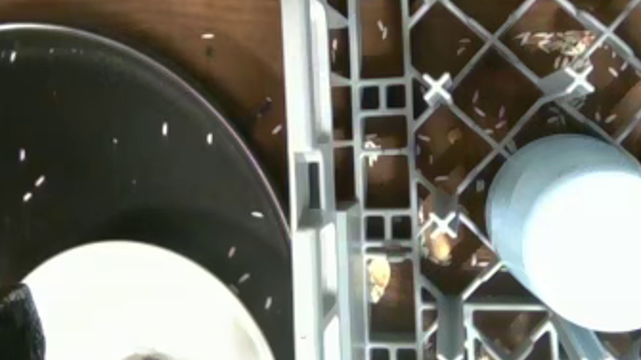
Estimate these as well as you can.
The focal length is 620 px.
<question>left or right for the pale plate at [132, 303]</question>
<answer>To reach the pale plate at [132, 303], the hand has to go left.</answer>
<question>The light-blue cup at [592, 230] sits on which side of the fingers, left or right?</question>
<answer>The side of the gripper that the light-blue cup at [592, 230] is on is the right.</answer>
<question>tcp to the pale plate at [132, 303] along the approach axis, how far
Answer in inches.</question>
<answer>Looking down the gripper's axis, the fingertips are behind the pale plate at [132, 303] by 7.8 in.</answer>
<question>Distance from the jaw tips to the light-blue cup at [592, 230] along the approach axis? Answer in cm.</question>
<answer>The approach-axis offset between the TCP and the light-blue cup at [592, 230] is 10.1 cm.</answer>
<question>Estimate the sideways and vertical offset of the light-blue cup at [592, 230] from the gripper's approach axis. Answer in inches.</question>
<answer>The in-plane displacement from the gripper axis to the light-blue cup at [592, 230] amounts to 3.4 in to the right and 2.3 in down.</answer>
